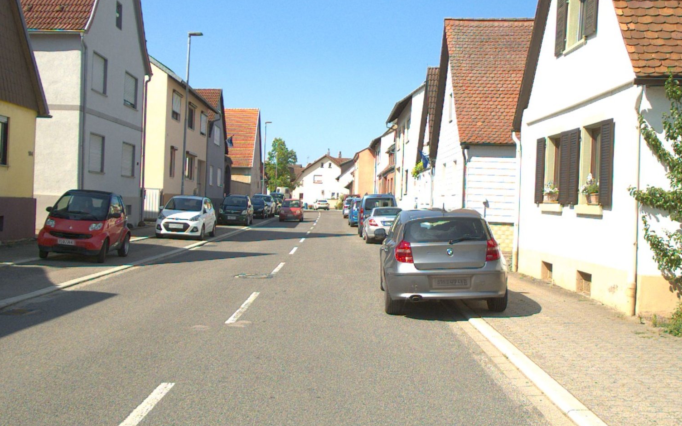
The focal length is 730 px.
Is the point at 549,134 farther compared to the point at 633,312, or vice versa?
the point at 549,134

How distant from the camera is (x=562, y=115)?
13867mm

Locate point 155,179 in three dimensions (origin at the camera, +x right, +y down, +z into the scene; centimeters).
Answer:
(-938, -162, 3745)

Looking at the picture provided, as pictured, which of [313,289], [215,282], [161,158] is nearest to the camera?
[313,289]

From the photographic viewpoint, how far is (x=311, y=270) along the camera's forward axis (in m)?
16.5

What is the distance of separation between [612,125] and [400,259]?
161 inches

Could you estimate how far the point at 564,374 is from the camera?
6.70m

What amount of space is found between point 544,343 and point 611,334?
3.84 ft

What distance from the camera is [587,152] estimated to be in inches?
493

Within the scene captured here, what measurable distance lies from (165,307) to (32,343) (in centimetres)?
287

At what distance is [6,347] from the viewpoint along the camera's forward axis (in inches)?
307

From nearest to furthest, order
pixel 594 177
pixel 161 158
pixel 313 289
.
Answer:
1. pixel 594 177
2. pixel 313 289
3. pixel 161 158

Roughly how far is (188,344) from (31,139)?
15.4 metres

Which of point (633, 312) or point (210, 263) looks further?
point (210, 263)

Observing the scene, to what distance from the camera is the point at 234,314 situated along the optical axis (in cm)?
1032

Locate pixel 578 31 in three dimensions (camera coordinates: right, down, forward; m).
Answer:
(4.46, -3.24, 13.51)

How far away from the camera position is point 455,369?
22.5 feet

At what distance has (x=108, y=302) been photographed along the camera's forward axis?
11.4 m

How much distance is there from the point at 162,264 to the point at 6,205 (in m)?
5.13

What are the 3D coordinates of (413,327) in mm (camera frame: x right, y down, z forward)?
(900, 1371, 9137)

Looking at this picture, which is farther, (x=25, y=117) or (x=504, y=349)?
(x=25, y=117)

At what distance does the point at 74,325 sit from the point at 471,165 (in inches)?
627

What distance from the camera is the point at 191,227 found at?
26128 millimetres
